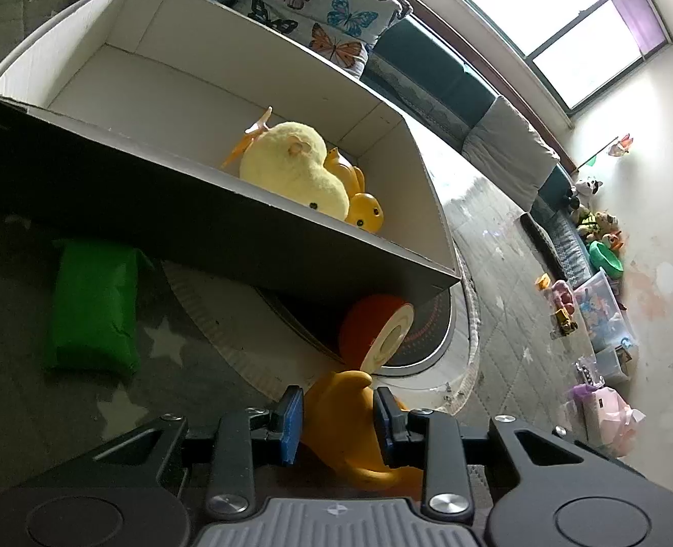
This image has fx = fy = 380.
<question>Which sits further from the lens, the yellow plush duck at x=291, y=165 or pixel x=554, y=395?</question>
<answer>pixel x=554, y=395</answer>
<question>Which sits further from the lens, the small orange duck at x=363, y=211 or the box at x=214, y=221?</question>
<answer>the small orange duck</answer>
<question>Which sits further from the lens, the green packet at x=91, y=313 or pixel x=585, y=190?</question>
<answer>pixel x=585, y=190</answer>
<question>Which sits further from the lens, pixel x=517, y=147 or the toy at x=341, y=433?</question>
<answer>pixel x=517, y=147</answer>
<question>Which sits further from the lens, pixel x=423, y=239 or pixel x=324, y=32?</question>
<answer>pixel x=324, y=32</answer>
